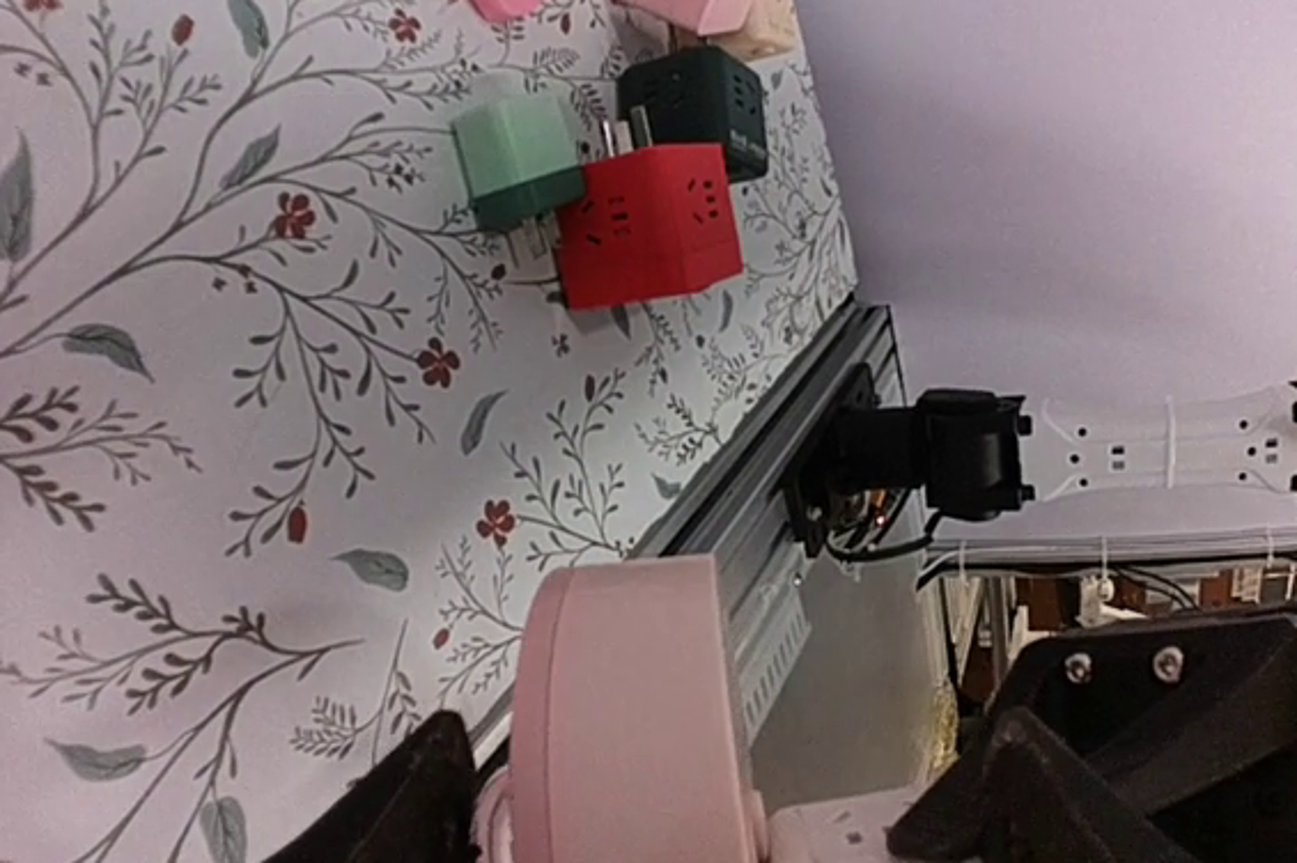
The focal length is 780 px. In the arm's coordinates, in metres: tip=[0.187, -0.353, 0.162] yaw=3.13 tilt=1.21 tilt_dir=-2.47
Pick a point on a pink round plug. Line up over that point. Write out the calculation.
Pink round plug: pixel (630, 735)
Spot straight below the gripper: (177, 611)
Offset right in the picture ≈ -0.012 m (as if seen from straight overhead; perspective puts the point's pixel right of the landing spot)
Offset up in the picture ≈ 0.006 m (as if seen from straight overhead; perspective puts the point's pixel below the landing spot)
Picture right, in the arm's axes = (cos(yaw), sin(yaw)) = (cos(3.13), sin(3.13)) = (-1.000, 0.012)
Picture up, in the arm's axes = (-sin(yaw), cos(yaw)) = (-0.012, -1.000)
Move = offset right × picture right + offset up × picture up = -0.012 × (-1.000, 0.012) + 0.006 × (-0.012, -1.000) = (0.012, -0.006) m
Goal = tip + move = (0.187, -0.353) + (0.012, -0.006) = (0.199, -0.359) m
Distance to move = √(0.012² + (-0.006)²) = 0.013 m
Lined up before moving (within 0.02 m)? 0.013 < 0.02, so yes
